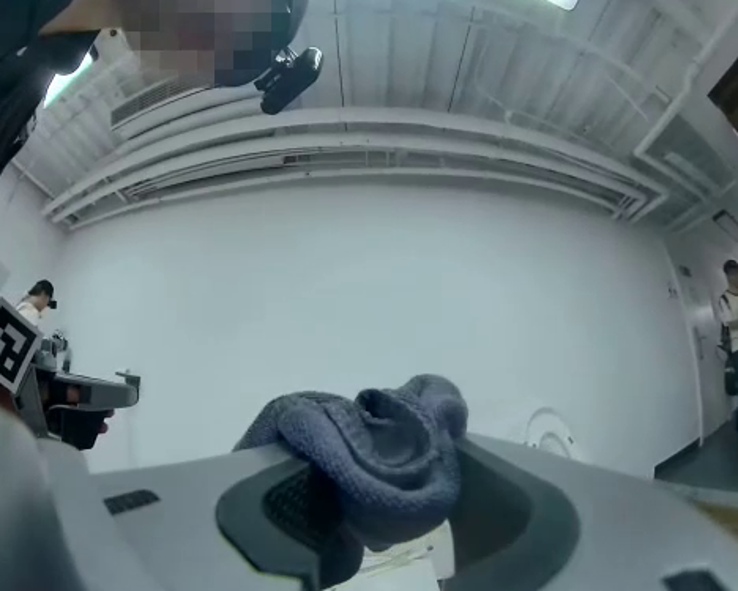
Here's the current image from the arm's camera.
estimated depth of pixel (207, 134) = 1.211m.
pixel (472, 407) distance from lens = 1.020m.
farther from viewpoint pixel (596, 429) vs pixel (551, 251) = Pixel (551, 251).
pixel (505, 159) depth estimate = 1.368m.
range pixel (510, 434) to pixel (462, 330) = 0.604m.
